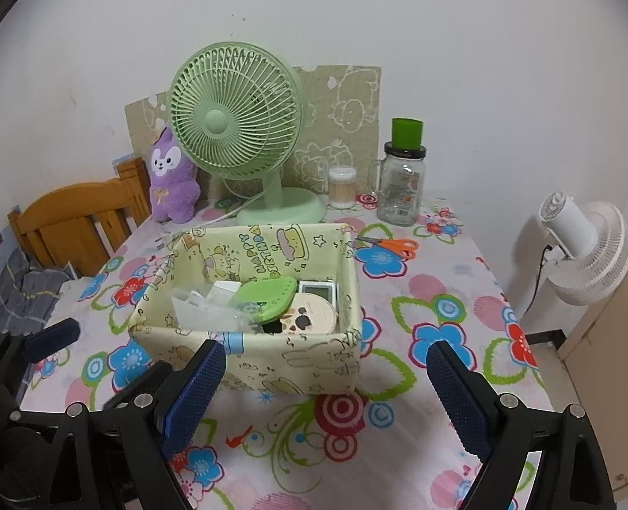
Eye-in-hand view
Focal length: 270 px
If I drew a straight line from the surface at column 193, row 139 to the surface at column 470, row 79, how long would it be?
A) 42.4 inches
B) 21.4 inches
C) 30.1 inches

B

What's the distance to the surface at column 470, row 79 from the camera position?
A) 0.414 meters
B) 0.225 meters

A

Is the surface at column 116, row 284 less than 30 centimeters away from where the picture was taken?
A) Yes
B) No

B

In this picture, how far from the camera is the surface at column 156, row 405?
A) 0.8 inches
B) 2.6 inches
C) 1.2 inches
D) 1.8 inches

B

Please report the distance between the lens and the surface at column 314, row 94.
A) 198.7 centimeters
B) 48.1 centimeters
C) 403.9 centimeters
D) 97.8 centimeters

B

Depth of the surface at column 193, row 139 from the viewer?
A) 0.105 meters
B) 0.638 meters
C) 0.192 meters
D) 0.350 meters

D

